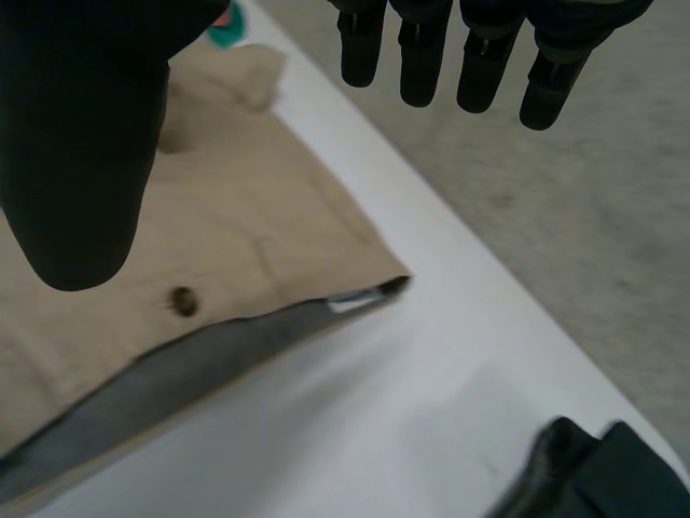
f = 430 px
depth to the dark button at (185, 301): 0.255m
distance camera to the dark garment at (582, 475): 0.292m
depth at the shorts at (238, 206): 0.330m
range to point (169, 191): 0.306m
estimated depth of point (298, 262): 0.325m
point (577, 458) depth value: 0.321m
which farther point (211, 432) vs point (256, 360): point (256, 360)
